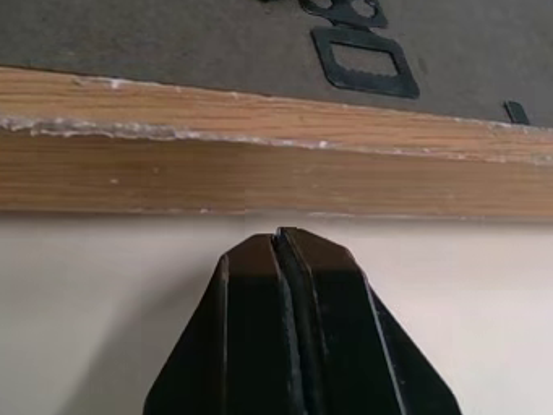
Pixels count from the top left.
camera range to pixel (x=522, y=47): 0.154 metres
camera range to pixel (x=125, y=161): 0.088 metres
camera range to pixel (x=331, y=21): 0.125 metres
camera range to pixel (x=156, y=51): 0.096 metres
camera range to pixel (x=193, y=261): 0.107 metres
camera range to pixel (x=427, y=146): 0.115 metres
